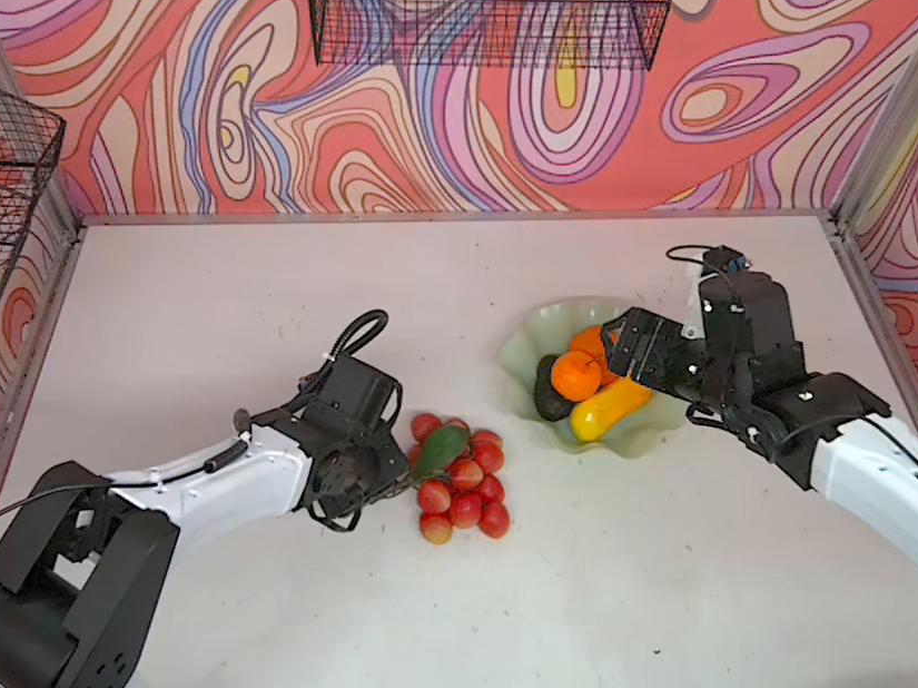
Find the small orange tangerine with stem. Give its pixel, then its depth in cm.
(575, 377), 96.2 cm
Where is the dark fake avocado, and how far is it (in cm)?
(551, 405), 97.7 cm
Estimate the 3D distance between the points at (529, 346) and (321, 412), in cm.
37.6
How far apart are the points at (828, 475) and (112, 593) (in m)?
0.471
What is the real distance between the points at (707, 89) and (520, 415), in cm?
52.9
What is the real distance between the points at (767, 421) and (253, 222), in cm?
88.5
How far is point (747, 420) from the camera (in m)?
0.619
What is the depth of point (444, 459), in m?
0.891
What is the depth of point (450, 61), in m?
1.106
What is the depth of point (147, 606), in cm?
48.3
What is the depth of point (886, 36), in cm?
106.5
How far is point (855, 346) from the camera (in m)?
1.098
